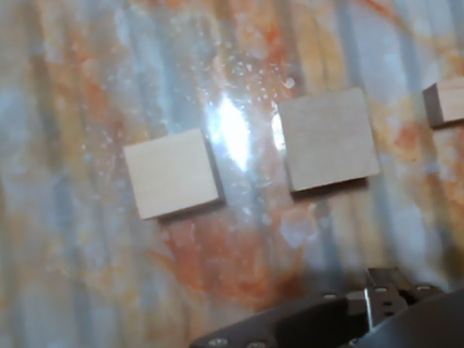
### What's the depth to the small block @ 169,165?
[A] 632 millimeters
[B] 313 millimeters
[B]

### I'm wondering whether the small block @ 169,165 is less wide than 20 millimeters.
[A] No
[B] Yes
[A]

